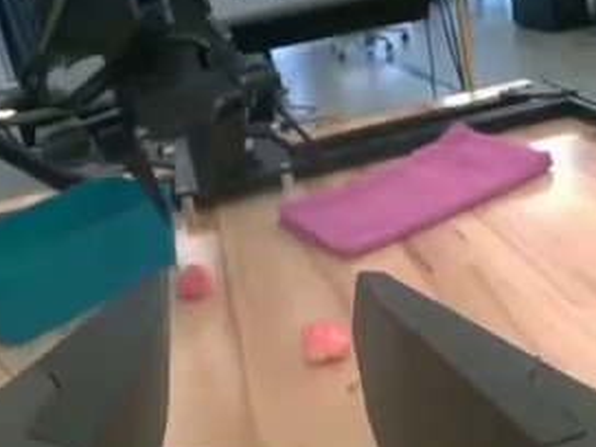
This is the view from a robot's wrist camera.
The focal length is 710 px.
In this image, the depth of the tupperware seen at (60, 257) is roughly 0.539 m.
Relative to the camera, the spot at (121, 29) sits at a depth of 0.401 m.
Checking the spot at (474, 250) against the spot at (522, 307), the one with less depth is the spot at (522, 307).
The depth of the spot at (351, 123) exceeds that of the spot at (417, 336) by 0.785 m.
